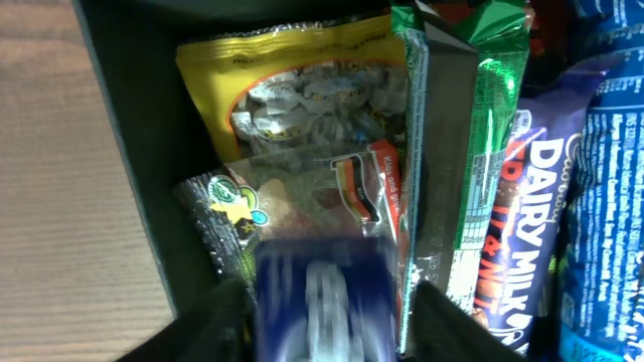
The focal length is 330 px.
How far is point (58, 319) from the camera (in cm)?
20.0
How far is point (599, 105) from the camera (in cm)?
10.2
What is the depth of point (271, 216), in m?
0.119
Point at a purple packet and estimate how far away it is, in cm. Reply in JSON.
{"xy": [550, 114], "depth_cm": 9.7}
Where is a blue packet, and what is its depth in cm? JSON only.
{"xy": [325, 278], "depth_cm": 9.9}
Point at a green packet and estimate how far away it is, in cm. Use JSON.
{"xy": [466, 60], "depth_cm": 7.9}
